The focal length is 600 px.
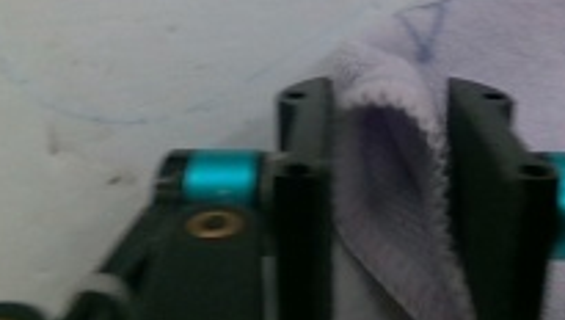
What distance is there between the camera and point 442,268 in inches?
3.43

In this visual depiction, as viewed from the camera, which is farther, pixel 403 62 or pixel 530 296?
pixel 403 62

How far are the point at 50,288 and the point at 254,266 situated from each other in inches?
2.16

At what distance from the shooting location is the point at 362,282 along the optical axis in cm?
9.0

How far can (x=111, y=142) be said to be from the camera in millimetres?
115

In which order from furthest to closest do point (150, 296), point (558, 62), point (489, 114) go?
1. point (558, 62)
2. point (489, 114)
3. point (150, 296)

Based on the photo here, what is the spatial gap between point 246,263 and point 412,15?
0.06 m

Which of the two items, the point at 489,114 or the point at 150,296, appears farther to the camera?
the point at 489,114

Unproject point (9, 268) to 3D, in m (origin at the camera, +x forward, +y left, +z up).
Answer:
(0.107, 0.046, -0.018)

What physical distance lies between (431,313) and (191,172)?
0.04m

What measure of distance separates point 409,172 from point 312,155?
2.4 centimetres

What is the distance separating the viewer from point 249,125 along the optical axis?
0.12m

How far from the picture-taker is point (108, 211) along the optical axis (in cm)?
11.0

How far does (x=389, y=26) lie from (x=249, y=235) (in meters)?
0.06

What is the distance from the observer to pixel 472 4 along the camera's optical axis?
0.357 ft

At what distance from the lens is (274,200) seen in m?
0.07

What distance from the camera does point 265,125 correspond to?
11.6 cm

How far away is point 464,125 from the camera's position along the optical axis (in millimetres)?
85

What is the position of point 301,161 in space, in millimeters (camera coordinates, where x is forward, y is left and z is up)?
(73, -2, 0)

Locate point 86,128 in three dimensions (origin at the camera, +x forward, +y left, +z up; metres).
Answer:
(0.116, 0.037, 0.006)

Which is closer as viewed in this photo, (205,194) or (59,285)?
(205,194)

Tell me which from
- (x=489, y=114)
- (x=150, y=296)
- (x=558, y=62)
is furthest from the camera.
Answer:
(x=558, y=62)
